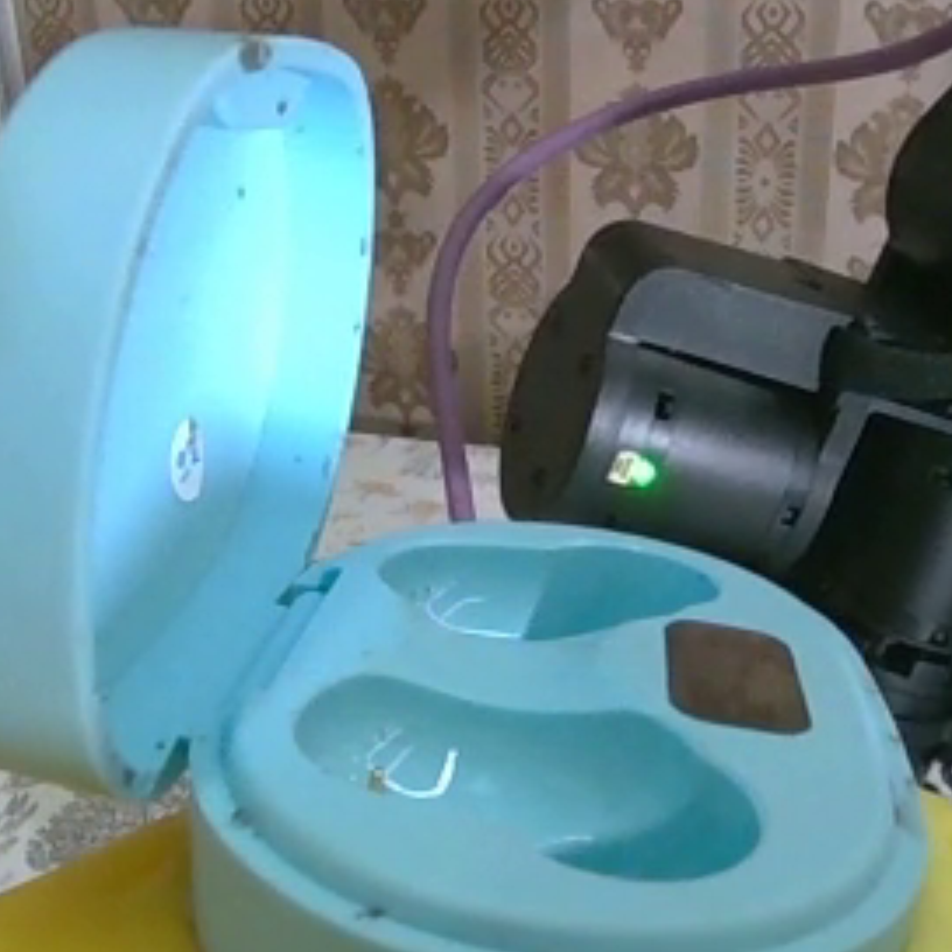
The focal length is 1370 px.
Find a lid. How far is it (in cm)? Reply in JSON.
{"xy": [50, 649], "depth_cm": 6.5}
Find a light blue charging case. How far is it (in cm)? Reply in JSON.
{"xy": [509, 894], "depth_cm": 5.9}
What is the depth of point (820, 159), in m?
0.718
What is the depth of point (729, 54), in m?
0.711
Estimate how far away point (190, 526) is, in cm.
9.4
